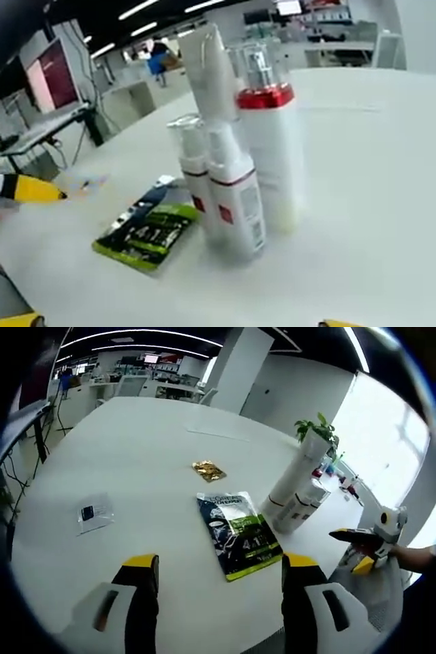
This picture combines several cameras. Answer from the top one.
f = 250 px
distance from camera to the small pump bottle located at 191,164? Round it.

20 centimeters or so.

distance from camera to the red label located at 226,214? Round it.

19 centimeters or so.

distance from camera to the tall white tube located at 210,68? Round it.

19 centimeters or so.

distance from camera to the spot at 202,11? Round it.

519 centimeters or so.

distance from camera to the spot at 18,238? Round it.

34 centimeters or so.

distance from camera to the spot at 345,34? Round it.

260 centimeters or so.

